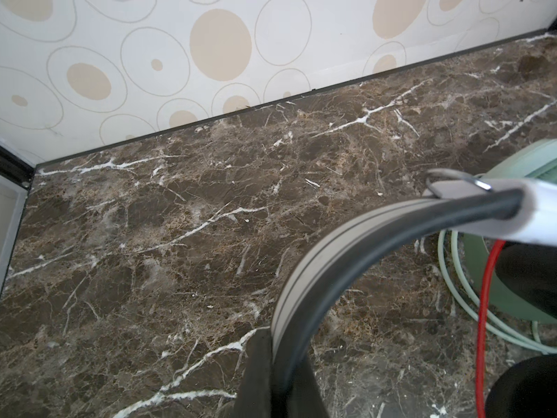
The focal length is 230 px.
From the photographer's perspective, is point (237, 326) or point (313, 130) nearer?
point (237, 326)

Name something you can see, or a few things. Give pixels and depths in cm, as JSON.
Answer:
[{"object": "grey-and-black headband", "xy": [306, 275], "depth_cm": 8.1}]

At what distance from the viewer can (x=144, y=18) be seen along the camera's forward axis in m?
0.34

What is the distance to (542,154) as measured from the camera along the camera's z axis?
0.26 m

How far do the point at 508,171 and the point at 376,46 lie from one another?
0.34 m

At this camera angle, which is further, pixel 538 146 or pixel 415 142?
pixel 415 142

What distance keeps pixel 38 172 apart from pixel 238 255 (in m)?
0.41

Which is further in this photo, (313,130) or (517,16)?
(517,16)

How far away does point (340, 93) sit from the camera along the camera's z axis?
0.47m

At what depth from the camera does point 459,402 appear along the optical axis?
0.799 ft

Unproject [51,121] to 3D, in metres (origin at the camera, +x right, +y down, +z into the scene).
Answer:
(-0.400, -0.144, 0.407)

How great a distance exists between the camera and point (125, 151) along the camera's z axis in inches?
17.01

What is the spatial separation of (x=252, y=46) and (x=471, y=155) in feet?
1.33

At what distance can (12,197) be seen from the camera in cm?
43.2

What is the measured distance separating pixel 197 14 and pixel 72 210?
0.35 m

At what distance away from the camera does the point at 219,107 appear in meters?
0.48

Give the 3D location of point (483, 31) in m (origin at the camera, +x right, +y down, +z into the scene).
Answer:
(0.449, -0.362, 0.515)

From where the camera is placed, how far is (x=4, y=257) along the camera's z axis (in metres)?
0.38
